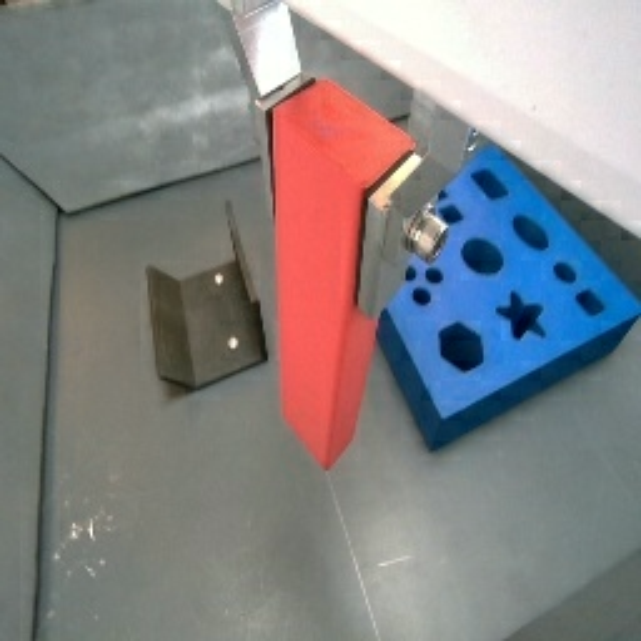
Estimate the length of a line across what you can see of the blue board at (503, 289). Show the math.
Actual span ~ 23.7 cm
Opposite edges: (399, 383), (570, 229)
Span in the image = sqrt((570 - 399)**2 + (383 - 229)**2) = 230 px
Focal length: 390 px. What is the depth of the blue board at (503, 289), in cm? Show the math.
Depth = focal length * actual span / span in the image = 390 * 23.7 / 230 = 40.2 cm
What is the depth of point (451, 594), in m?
0.308
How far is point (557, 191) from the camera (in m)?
0.516
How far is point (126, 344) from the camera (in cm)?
43.4
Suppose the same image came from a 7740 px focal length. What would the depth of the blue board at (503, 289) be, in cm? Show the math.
Depth = focal length * actual span / span in the image = 7740 * 23.7 / 230 = 797.6 cm
